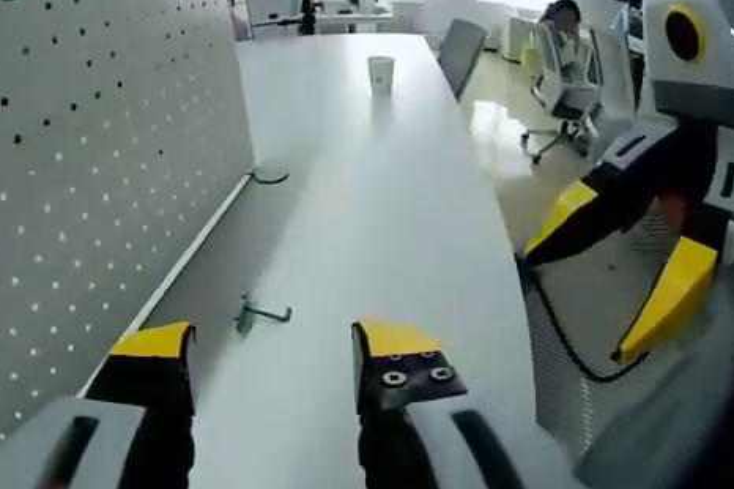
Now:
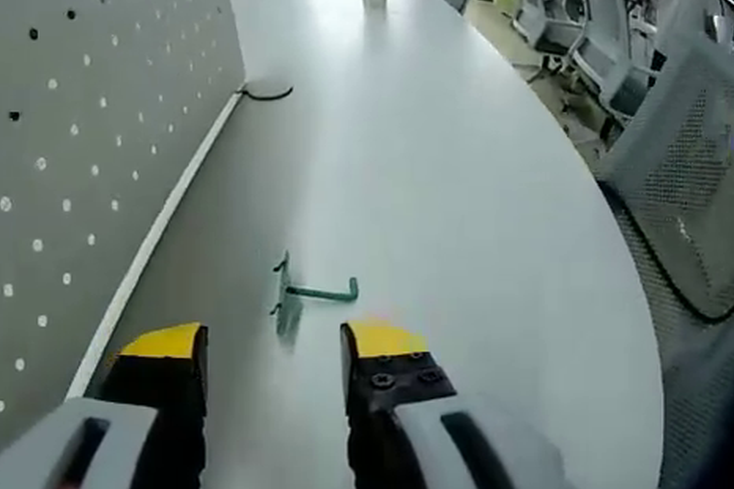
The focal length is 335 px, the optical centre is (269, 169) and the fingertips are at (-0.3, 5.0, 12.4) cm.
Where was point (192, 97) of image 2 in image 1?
[194, 173]
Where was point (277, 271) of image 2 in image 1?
[244, 298]
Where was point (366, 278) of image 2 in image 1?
[300, 310]
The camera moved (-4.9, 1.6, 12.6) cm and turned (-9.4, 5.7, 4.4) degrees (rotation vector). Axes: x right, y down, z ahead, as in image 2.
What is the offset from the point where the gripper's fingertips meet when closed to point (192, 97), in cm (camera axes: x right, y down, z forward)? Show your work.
Match in image 1: (194, 173)
Lens distortion: too large to triangulate
Depth ≈ 25.8 cm
Right of the camera ≈ -6.2 cm
Down from the camera ≈ -5.8 cm
Offset = (right, down, depth) - fingertips = (-6.2, -5.8, 25.8) - (-0.3, 5.0, 12.4) = (-5.9, -10.8, 13.4) cm
Between the fingers? no
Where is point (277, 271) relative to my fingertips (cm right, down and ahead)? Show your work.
Match in image 1: (244, 298)
Lens distortion: small
Without the rotation = (244, 298) rotated by (9.4, -5.7, -4.4) degrees = (220, 242)
Parallax in x = 220 - 277 = -57 px
Pixels from centre = 220 - 269 = -49 px
Depth = (focal length × move right - pixels from centre × move ahead) / parallax = (335 × (-4.9) - (-49) × 12.6) / (-57) = (-1641.5 - (-617.4)) / (-57) = -1024.1 / (-57) = 18.0 cm
Right of the camera ≈ 0.4 cm
Down from the camera ≈ 5.6 cm
Offset = (right, down, depth) - fingertips = (0.4, 5.6, 18.0) - (-0.3, 5.0, 12.4) = (0.7, 0.6, 5.6) cm
Between the fingers? no
